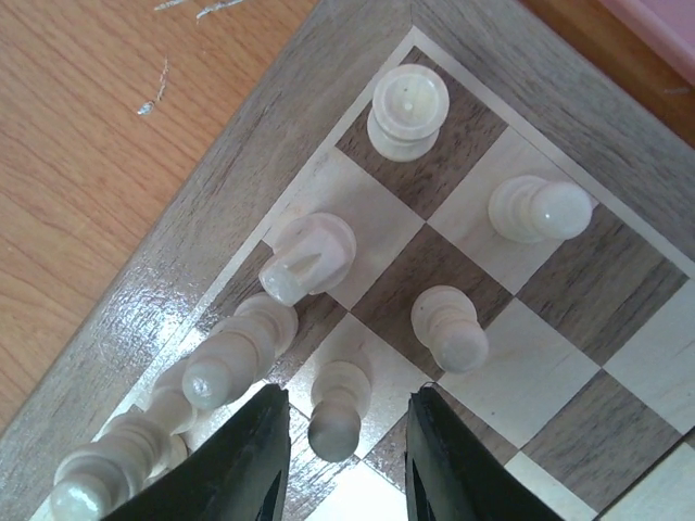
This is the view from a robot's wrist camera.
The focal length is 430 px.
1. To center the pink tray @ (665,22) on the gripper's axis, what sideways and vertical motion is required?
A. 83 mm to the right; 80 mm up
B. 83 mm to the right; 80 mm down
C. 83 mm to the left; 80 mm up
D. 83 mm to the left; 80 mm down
A. 83 mm to the right; 80 mm up
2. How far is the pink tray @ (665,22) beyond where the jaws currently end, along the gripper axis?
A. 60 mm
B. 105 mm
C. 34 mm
A. 60 mm
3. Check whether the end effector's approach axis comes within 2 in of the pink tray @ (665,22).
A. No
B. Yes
A. No
